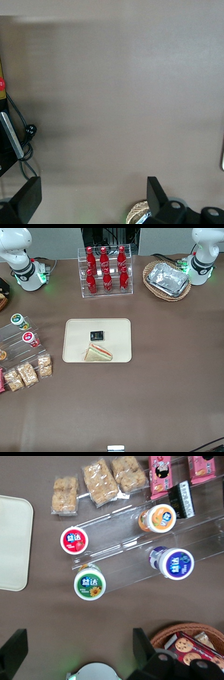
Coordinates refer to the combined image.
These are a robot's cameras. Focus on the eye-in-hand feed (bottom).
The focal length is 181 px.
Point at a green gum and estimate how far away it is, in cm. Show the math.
Position in the image: (90, 586)
Endpoints: (78, 572), (102, 595)
Size in the image = sqrt((102 - 78)^2 + (595 - 572)^2) = 33 px
True size ≈ 5.7 cm
Distance from the camera = focal length * true size / size in the image = 181 * 5.7 / 33 = 31.3 cm
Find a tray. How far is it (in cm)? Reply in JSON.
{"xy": [2, 563], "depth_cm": 52.8}
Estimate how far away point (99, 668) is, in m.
0.576
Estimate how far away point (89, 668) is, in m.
0.581
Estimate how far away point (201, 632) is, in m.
0.547
